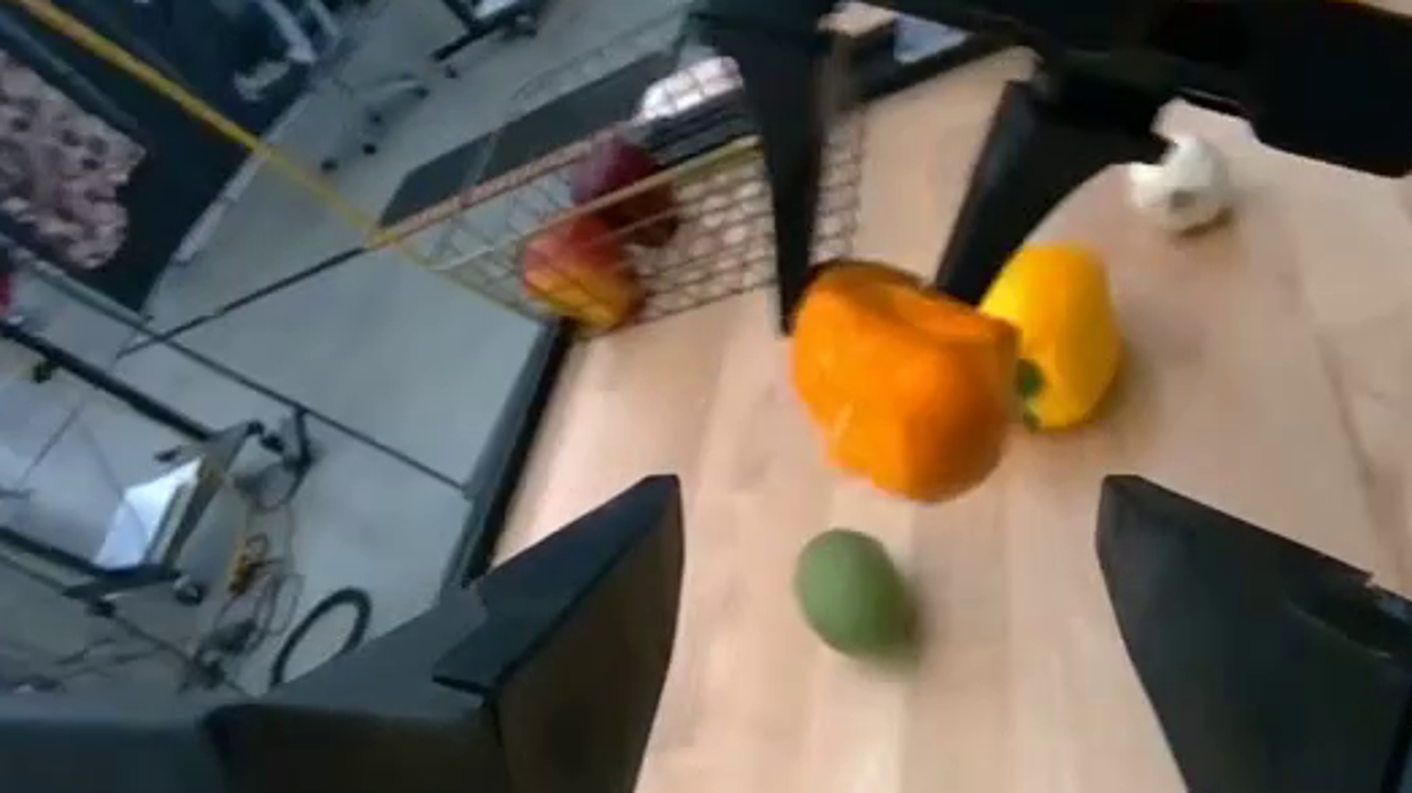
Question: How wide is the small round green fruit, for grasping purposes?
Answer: ~4.4 centimeters

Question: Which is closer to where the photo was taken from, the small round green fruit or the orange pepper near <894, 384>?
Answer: the orange pepper

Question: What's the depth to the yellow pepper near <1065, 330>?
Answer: ~36.9 centimeters

